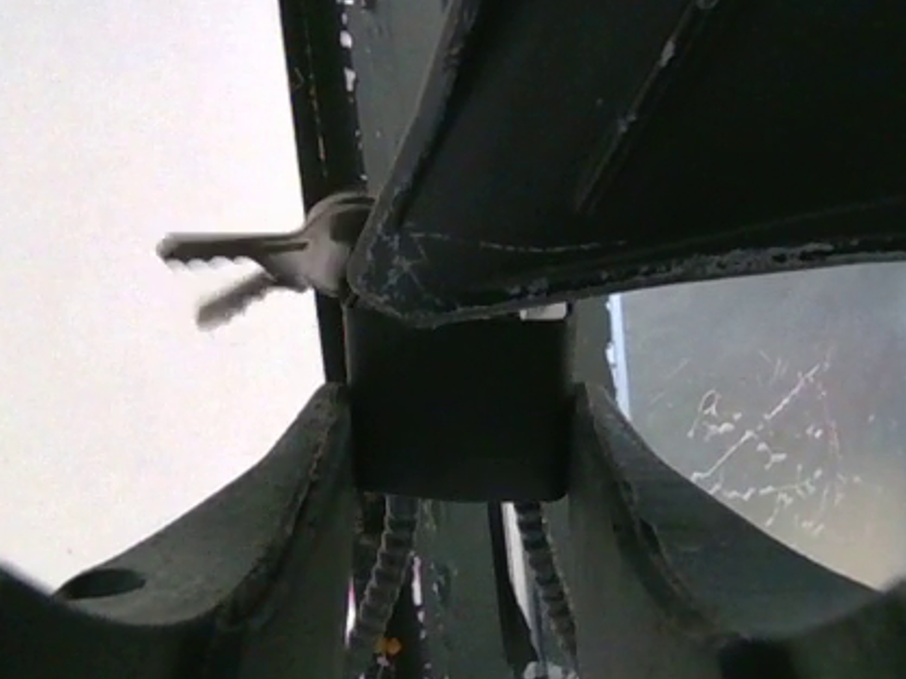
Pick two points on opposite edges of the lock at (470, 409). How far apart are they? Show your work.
Actual size ≈ 3.2 cm
Edge pixels: (349, 402), (572, 416)
Size in the image = sqrt((572 - 349)^2 + (416 - 402)^2) = 223 px
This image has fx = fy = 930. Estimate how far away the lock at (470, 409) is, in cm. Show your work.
Depth = focal length * actual size / size in the image = 930 * 3.2 / 223 = 13.3 cm
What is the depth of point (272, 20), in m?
0.304
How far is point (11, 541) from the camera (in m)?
0.263
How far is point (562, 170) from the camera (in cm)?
10.3
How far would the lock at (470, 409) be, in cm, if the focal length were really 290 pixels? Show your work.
Depth = focal length * actual size / size in the image = 290 * 3.2 / 223 = 4.2 cm
